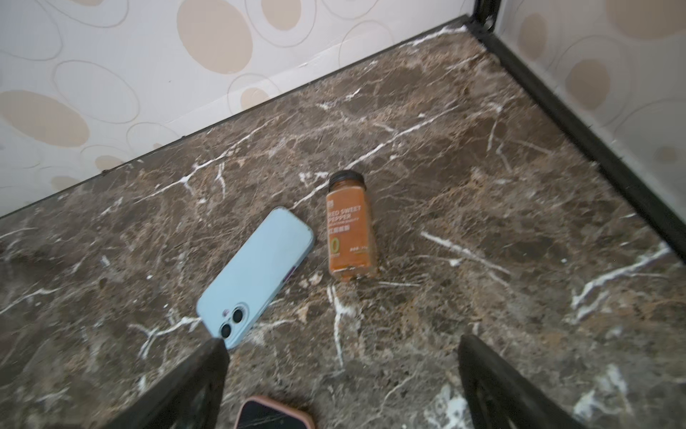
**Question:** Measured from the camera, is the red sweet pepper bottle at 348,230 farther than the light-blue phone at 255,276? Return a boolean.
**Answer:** False

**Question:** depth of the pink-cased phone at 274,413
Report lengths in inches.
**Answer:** Looks like 8.3 in.

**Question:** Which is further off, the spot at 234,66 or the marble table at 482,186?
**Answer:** The spot at 234,66 is more distant.

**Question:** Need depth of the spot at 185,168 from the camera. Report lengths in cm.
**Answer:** About 40.9 cm.

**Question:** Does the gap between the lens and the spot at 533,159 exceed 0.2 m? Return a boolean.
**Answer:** True

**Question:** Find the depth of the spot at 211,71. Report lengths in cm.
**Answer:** That's 40.9 cm.

